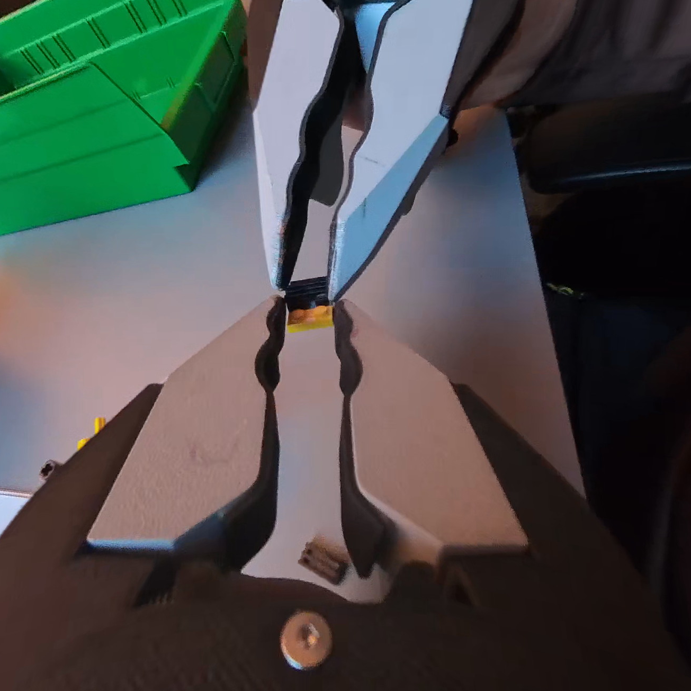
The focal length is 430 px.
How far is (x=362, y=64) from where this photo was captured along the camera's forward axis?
6.70 inches

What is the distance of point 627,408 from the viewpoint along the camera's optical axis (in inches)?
10.80

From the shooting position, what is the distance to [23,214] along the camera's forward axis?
34.4 cm

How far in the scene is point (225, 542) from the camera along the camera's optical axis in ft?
0.221

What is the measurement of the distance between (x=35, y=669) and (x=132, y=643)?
0.012 metres

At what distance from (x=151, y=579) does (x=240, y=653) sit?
0.018 m

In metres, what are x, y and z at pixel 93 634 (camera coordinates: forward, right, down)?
(0.048, -0.030, 0.034)

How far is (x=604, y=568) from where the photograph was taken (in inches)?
2.53

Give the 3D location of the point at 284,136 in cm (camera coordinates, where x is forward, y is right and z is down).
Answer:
(14.4, -2.2, -7.2)

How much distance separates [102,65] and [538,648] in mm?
550

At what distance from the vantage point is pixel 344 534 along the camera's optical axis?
0.080 meters

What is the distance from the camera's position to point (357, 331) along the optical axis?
0.113m

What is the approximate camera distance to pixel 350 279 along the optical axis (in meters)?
0.142

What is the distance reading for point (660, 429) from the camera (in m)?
0.235

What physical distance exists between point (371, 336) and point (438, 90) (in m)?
0.079

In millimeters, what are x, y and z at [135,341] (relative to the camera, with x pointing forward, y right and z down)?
(247, -128, -3)
